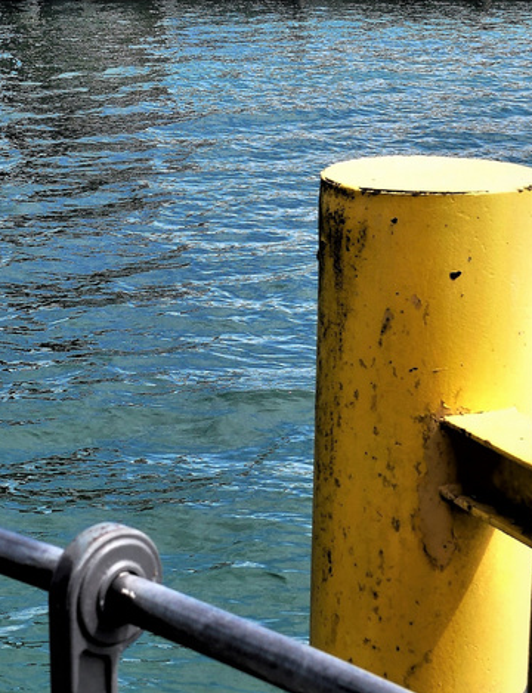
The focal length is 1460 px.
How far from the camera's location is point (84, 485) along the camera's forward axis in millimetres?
9166

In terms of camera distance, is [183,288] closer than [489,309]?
No

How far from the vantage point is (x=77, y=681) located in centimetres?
169

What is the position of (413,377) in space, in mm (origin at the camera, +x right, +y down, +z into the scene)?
(281, 58, 2805)

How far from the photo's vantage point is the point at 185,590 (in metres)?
7.59

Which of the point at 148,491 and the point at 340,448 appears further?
the point at 148,491

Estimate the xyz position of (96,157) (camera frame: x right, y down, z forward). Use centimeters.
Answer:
(-245, -274, 2108)

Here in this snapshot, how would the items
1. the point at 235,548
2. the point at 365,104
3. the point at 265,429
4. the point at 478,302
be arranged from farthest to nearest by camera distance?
the point at 365,104 > the point at 265,429 > the point at 235,548 > the point at 478,302

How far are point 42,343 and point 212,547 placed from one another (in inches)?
163

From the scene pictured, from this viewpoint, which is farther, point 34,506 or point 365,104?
point 365,104

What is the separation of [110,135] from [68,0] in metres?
19.9

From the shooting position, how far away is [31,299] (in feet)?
44.0

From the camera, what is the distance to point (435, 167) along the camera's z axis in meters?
2.99

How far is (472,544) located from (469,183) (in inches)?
28.2

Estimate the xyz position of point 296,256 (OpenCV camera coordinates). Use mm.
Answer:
(314, -933, 15096)

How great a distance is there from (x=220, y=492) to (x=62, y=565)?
24.4ft

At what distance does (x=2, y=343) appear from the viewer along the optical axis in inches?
473

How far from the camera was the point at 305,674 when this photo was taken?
1526 millimetres

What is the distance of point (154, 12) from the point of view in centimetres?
3970

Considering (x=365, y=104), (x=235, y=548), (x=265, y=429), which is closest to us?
(x=235, y=548)

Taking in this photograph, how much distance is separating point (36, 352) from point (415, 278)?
30.3 feet

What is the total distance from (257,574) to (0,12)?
34480 millimetres

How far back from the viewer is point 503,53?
111 feet
